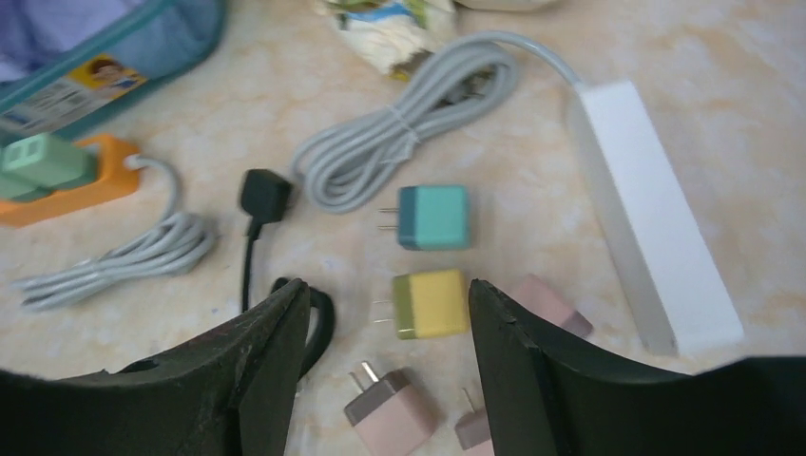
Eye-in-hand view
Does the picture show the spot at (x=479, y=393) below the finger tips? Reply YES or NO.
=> YES
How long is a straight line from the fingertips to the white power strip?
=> 6.0 inches
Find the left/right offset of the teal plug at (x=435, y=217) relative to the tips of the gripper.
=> 1.0 inches right
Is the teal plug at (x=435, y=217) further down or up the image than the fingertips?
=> up
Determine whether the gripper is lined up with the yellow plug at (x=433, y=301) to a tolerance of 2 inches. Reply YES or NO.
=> NO
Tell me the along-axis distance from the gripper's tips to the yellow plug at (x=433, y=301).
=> 2.0 inches
